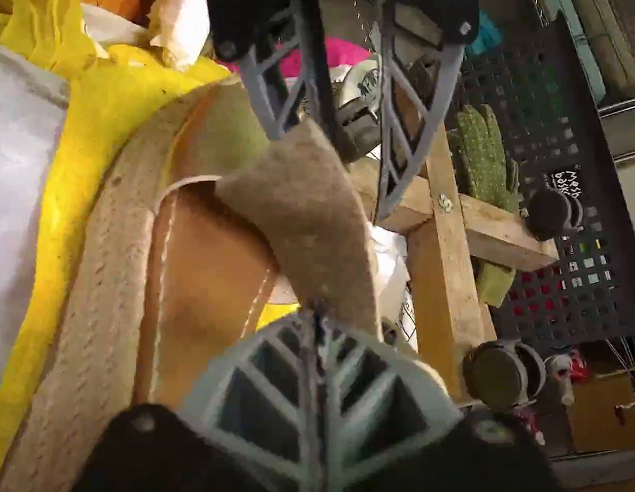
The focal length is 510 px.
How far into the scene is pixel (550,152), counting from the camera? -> 70.7 centimetres.
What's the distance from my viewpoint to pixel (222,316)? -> 18.8 centimetres.
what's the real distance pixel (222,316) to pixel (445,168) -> 32.3 centimetres.
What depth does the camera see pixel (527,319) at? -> 75.4 centimetres.
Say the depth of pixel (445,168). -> 45.5 centimetres.
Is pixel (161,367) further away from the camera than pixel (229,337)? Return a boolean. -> False
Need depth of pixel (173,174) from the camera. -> 17.3 centimetres.
